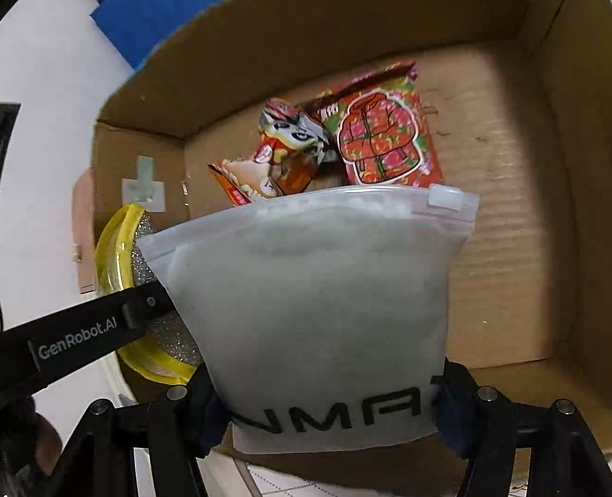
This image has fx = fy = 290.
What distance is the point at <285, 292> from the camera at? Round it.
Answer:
~3in
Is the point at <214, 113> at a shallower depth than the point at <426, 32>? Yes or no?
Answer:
no
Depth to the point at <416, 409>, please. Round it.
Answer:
~3in
